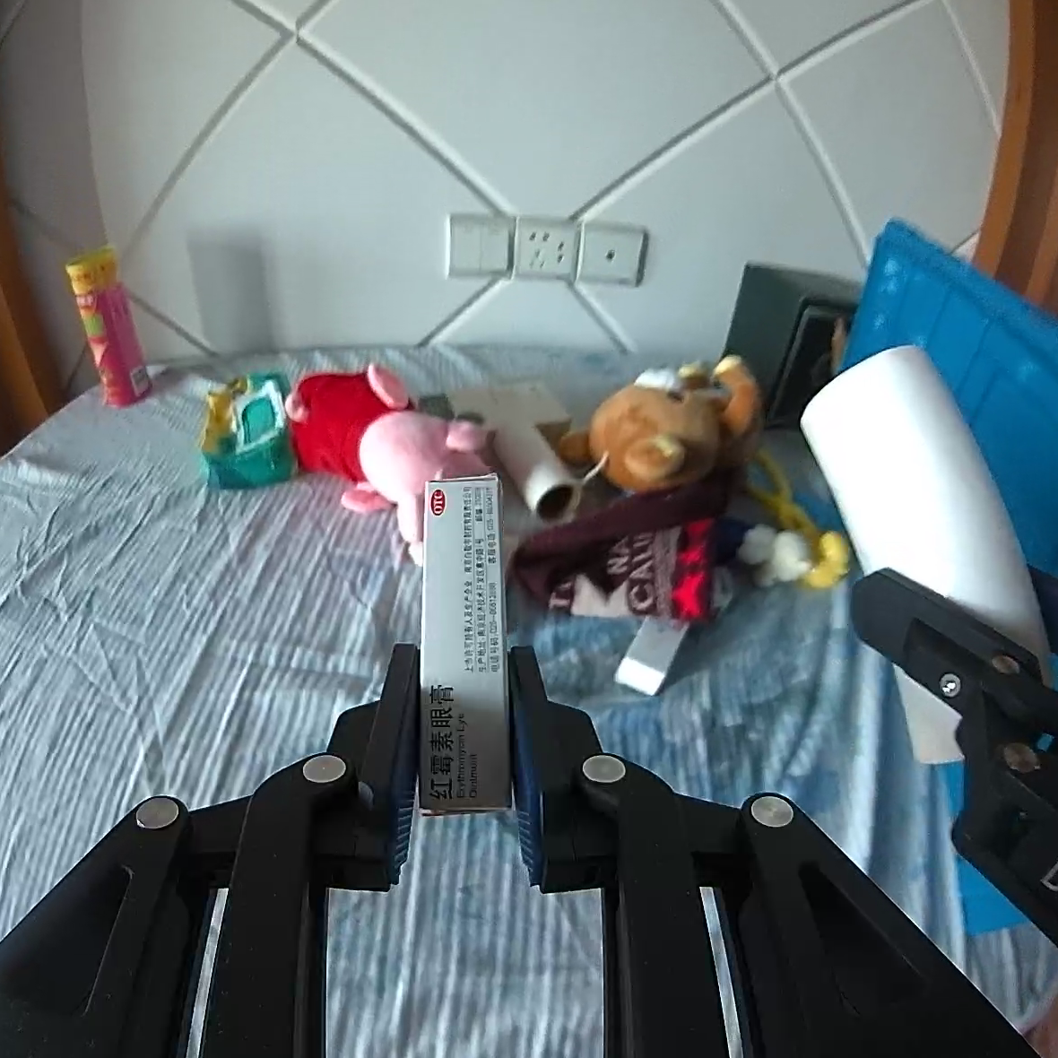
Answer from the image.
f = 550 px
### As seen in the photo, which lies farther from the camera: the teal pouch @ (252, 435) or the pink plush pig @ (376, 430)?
It would be the teal pouch.

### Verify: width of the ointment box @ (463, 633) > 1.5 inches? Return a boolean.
False

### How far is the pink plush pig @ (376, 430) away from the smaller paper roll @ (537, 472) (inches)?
I'd say 6 inches.

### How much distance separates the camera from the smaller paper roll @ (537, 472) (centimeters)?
The smaller paper roll @ (537, 472) sits about 47 centimeters away.

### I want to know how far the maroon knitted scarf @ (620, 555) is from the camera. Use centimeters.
Depth: 42 centimeters.

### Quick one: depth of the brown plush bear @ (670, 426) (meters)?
Looks like 0.41 meters.

